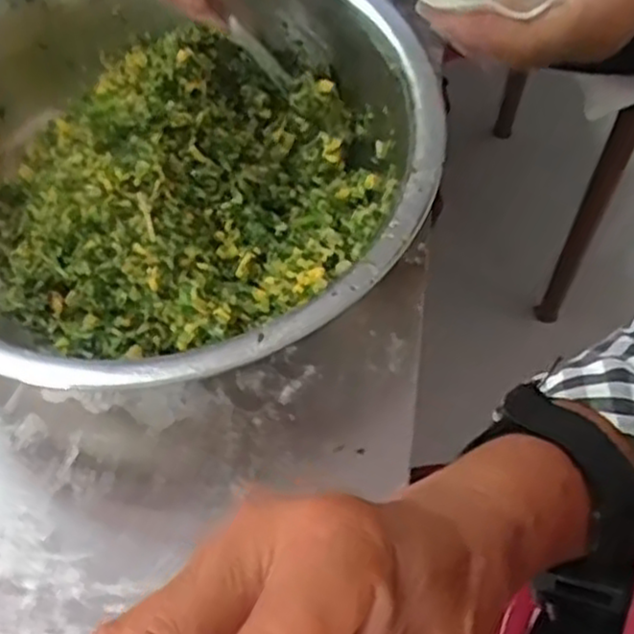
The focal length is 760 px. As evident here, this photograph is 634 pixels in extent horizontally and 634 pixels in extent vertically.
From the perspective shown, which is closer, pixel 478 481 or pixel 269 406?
pixel 478 481

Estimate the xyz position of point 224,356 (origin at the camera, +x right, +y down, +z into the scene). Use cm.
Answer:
(-3.8, 1.6, 31.0)

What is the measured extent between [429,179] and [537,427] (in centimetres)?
13.7

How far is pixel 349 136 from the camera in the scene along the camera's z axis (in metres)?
0.437

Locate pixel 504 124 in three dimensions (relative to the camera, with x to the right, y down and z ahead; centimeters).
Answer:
(30.9, -31.9, 133.8)

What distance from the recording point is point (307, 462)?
0.373m

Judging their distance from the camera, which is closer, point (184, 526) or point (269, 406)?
point (184, 526)

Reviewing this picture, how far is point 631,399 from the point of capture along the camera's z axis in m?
0.283

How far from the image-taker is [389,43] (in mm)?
407

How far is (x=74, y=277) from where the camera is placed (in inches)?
15.72

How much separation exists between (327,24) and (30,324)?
0.753 feet

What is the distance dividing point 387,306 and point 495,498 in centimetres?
20.8

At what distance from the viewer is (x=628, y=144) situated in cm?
129.6

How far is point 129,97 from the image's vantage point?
1.371 ft

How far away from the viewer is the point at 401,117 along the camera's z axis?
0.390m

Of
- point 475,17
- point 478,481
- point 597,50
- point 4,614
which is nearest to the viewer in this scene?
point 478,481

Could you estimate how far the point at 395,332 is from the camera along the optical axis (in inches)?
16.37

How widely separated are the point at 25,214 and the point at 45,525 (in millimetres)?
174

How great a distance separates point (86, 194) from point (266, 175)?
9.9cm

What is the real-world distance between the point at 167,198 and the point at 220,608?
0.894 ft

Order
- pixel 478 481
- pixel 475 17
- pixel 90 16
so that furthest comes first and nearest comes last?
pixel 90 16, pixel 475 17, pixel 478 481

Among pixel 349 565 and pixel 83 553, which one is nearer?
pixel 349 565

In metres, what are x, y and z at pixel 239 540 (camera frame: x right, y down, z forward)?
(-0.019, 0.053, 0.177)
